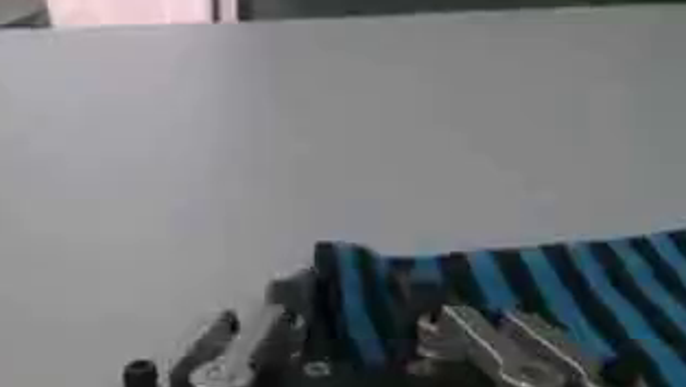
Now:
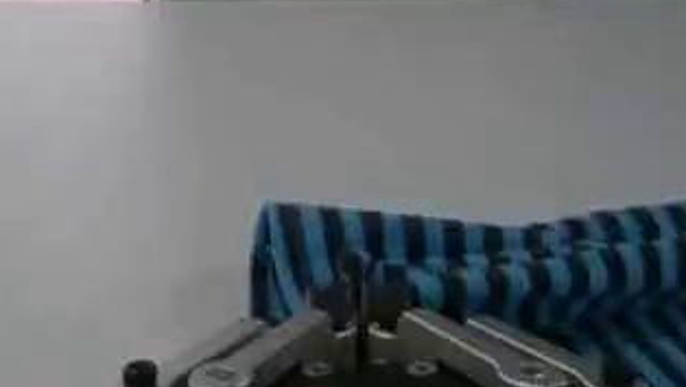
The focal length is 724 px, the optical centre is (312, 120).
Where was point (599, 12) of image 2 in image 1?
out of view
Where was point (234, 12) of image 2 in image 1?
[369, 37]
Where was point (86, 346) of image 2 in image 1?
out of view
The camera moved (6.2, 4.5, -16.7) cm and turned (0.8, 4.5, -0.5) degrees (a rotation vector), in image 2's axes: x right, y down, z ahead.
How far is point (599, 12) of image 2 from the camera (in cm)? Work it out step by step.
Same point in image 1: out of view, so can't triangulate
Depth by eye ≈ 65.4 cm
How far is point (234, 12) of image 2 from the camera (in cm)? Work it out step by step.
Same point in image 1: (369, 37)
Lens distortion: small
Without the rotation = (369, 37) rotated by (-0.8, -4.5, 0.5) degrees = (313, 48)
Disparity in x = 313 - 234 = 79 px
Pixels from centre = 313 - 312 = 1 px
Depth = (focal length * move right - pixels from centre * move ahead) / disparity = (724 * 6.2 - 1 * (-16.7)) / 79 = (4488.8 - (-16.7)) / 79 = 4505.5 / 79 = 57.0 cm
